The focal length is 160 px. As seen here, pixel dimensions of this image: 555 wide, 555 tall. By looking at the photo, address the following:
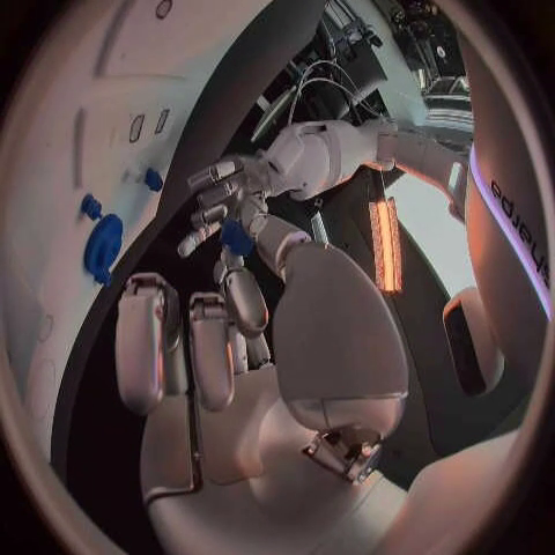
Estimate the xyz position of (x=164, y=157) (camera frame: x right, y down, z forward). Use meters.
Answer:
(-0.158, -0.140, 0.170)

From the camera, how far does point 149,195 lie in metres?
0.19

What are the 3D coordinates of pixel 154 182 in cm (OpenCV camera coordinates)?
(-15.5, -9.9, 15.4)

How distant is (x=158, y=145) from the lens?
135mm

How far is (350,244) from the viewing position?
6.663 ft

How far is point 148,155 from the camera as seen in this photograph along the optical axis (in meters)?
0.13

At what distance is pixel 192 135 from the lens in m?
0.21

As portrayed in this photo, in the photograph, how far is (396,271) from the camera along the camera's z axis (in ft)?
1.89

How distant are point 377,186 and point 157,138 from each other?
31.08 inches

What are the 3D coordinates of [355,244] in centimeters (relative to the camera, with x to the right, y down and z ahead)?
(114.1, -36.2, 197.3)

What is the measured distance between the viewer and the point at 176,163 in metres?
0.22

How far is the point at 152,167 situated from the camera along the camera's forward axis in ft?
0.50

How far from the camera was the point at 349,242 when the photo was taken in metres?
2.06

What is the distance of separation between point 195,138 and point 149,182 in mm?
135
